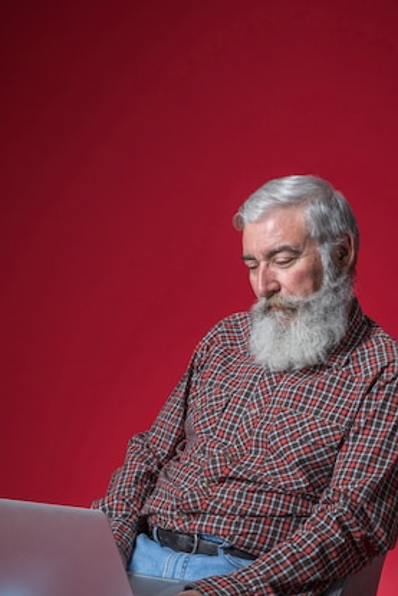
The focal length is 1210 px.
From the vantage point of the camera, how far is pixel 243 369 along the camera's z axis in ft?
8.51

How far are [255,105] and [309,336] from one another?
1.77 meters

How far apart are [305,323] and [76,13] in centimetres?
204

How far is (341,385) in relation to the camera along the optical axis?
240 cm

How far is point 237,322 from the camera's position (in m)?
2.72

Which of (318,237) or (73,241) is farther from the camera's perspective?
(73,241)

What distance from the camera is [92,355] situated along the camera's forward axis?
4.05m

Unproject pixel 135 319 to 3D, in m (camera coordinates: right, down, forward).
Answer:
(-0.21, 0.07, 4.05)

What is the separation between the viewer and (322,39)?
13.4ft

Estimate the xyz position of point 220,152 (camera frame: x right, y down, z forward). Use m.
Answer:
(0.07, -0.49, 4.07)

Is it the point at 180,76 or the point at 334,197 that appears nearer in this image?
the point at 334,197

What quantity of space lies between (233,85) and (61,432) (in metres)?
1.31

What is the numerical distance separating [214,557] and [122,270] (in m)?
1.84

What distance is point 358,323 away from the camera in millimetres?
2510

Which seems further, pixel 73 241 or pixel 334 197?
pixel 73 241

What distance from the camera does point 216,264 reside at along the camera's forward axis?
4.03 metres

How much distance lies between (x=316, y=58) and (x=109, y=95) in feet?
2.34

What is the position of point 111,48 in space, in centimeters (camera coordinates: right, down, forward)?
(-30, -86, 412)

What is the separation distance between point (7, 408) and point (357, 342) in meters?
1.86

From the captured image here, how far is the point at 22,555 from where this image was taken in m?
2.10

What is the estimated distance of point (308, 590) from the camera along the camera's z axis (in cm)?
217
